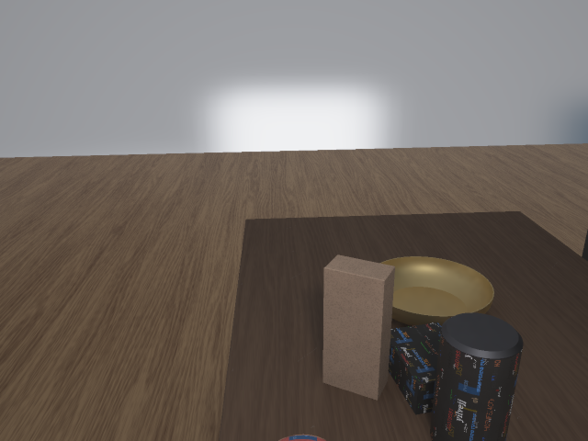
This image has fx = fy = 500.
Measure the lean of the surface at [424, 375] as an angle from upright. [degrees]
90
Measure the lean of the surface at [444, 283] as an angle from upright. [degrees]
57
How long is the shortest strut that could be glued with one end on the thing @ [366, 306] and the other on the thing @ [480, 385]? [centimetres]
6.0
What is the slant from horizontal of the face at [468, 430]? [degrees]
90
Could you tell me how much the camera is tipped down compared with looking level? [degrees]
21
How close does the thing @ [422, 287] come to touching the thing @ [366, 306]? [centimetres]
8.2
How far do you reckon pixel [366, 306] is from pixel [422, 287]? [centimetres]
26.8
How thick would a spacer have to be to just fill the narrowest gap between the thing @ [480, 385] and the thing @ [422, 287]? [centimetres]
11.6
